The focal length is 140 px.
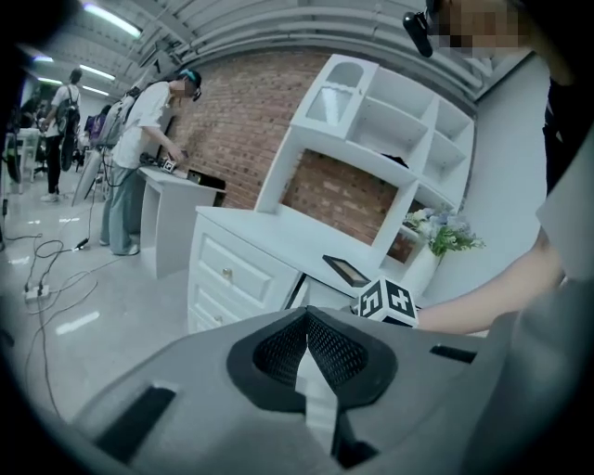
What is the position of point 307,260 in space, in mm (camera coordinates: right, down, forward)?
(23, 64, 382)

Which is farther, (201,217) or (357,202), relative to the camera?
(357,202)

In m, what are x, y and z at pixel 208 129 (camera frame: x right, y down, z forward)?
(-0.913, -1.086, 1.048)

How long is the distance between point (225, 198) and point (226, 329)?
1232 millimetres

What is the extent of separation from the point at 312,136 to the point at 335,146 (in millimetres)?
134

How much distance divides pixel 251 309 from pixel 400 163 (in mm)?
868

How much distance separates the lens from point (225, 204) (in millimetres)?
1096

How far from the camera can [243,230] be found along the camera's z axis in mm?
388

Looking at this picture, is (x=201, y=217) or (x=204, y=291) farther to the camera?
(x=204, y=291)

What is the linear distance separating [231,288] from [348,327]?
0.422 m

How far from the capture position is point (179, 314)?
0.630 metres

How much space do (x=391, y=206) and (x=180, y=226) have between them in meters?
1.386

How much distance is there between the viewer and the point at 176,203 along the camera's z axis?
2.321ft

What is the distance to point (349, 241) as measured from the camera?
829mm

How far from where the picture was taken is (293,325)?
85 millimetres

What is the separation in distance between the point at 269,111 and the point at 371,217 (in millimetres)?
1141

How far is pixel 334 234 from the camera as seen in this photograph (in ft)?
2.769

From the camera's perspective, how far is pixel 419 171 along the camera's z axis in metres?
0.506

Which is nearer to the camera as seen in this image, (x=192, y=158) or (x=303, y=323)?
(x=303, y=323)

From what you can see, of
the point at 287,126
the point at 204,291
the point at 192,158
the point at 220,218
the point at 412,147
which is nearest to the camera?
the point at 220,218

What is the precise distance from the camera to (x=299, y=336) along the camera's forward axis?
0.090m

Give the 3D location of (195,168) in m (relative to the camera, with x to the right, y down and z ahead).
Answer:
(-1.050, -0.698, 1.137)

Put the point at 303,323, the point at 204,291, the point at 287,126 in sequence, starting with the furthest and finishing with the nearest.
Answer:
the point at 287,126
the point at 204,291
the point at 303,323
